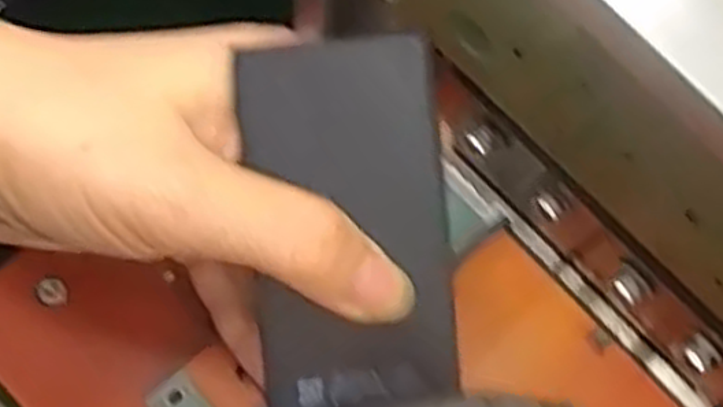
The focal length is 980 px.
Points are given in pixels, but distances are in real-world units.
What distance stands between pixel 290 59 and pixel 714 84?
85 mm

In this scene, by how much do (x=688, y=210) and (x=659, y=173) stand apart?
0.010 meters

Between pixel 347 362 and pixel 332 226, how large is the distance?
0.037 m

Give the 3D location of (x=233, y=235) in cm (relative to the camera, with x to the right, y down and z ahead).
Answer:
(-2.5, 0.6, 19.4)

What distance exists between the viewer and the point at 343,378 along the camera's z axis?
0.219 metres

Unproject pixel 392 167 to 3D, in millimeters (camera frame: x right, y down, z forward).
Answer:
(7, -8, 215)

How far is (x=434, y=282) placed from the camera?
0.714 ft

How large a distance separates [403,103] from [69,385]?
0.141 meters

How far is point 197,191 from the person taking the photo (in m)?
0.192

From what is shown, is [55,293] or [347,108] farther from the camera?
[55,293]

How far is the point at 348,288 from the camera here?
0.671 ft

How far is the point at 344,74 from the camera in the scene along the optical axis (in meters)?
0.212

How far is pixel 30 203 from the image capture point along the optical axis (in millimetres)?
198

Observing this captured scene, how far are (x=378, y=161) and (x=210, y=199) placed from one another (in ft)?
0.135

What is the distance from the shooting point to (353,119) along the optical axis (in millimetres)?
213

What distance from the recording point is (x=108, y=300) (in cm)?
29.3

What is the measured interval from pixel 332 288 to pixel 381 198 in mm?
25

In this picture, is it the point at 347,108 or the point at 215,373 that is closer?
the point at 347,108

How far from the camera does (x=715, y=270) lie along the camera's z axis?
22.0cm

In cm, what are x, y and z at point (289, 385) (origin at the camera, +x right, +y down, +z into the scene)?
(-1.6, 4.1, 21.7)

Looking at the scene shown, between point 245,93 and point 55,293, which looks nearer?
point 245,93
